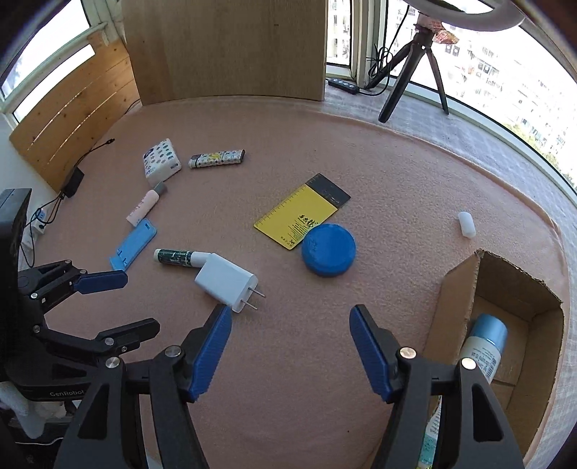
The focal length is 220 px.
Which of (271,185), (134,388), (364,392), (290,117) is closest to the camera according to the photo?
(134,388)

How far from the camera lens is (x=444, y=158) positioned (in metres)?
0.246

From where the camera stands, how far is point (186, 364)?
67 millimetres

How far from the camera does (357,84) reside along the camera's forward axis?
0.344 metres

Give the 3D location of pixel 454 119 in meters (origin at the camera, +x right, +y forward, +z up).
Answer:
(0.326, 0.293, 0.260)

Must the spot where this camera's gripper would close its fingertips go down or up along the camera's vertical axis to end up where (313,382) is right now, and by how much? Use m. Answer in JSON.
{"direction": "down", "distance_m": 0.072}

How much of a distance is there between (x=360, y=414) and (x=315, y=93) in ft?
1.462

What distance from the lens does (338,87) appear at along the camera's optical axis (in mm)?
346

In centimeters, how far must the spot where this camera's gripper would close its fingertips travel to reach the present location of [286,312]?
6.1

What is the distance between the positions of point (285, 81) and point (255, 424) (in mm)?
480

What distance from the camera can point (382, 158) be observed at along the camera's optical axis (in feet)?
0.826

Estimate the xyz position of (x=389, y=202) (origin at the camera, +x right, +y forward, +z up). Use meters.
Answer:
(0.109, 0.224, 0.054)

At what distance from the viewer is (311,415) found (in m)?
0.149

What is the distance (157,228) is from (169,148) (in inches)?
5.02

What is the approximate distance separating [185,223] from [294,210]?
128 millimetres

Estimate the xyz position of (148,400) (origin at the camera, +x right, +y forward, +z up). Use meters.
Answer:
(-0.147, 0.158, -0.155)

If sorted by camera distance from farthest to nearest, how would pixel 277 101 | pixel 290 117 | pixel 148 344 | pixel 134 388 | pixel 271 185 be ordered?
pixel 277 101
pixel 290 117
pixel 271 185
pixel 148 344
pixel 134 388

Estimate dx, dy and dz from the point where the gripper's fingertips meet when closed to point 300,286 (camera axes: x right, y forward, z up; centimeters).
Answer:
(0.9, 6.8, 0.5)

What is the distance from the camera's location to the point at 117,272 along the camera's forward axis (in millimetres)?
166

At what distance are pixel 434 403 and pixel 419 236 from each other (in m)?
0.163

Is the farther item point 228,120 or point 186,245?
point 228,120

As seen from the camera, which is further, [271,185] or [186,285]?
[271,185]

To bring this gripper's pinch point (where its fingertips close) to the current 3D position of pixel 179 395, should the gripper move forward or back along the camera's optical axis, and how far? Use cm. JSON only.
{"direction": "back", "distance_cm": 7.6}

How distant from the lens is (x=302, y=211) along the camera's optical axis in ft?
0.745

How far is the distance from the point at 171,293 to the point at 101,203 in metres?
0.262

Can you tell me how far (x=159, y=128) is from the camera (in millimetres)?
354

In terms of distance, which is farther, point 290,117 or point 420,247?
point 290,117
